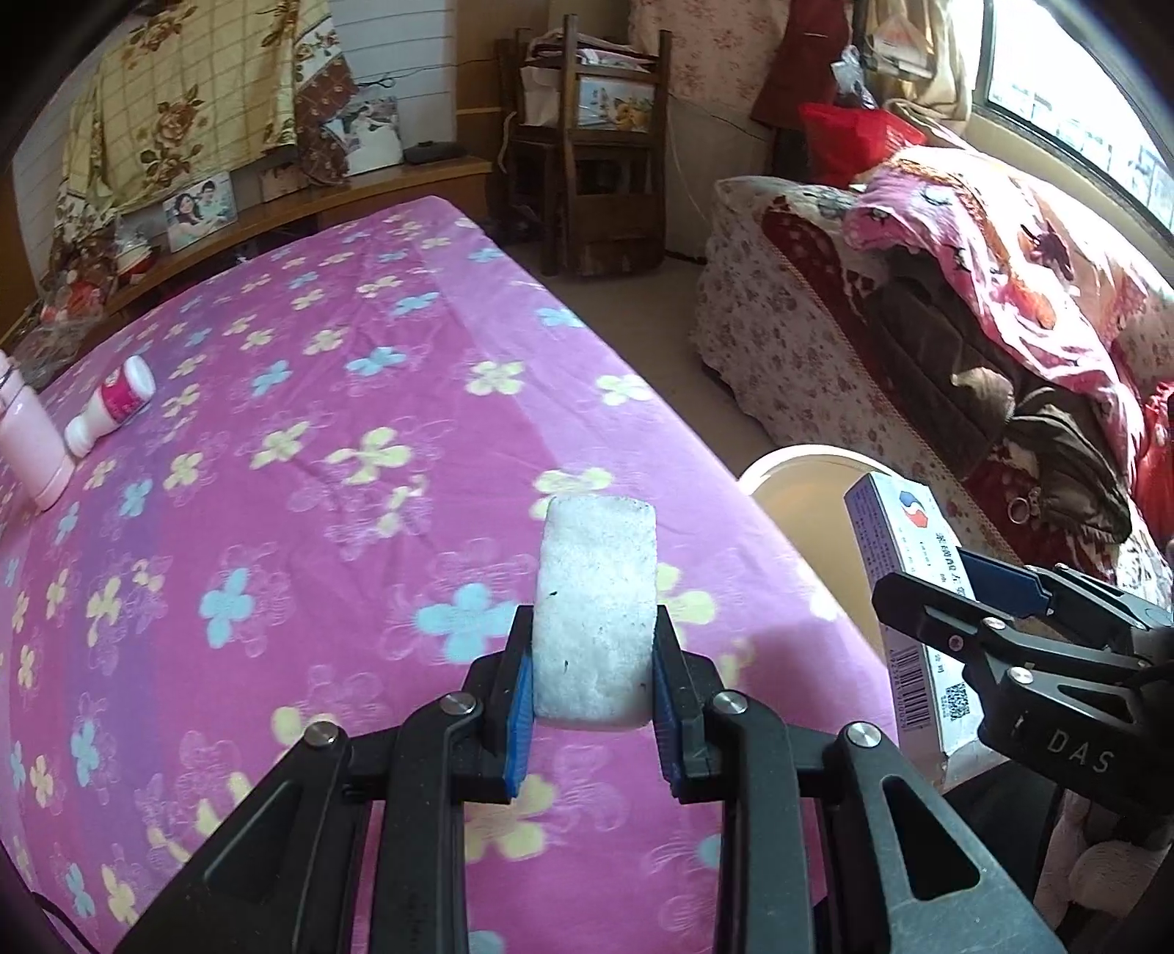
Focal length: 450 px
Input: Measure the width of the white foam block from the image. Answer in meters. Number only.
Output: 0.029
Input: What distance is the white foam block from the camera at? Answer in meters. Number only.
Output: 0.110
